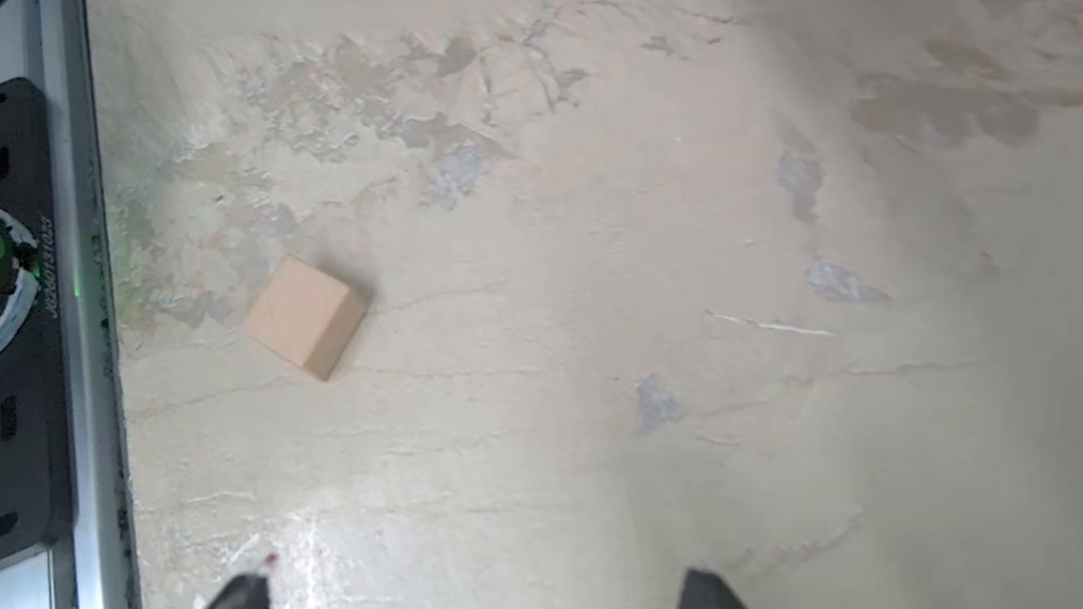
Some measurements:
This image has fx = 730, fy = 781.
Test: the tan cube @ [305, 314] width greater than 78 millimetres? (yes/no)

no

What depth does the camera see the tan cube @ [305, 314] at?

24.5 centimetres

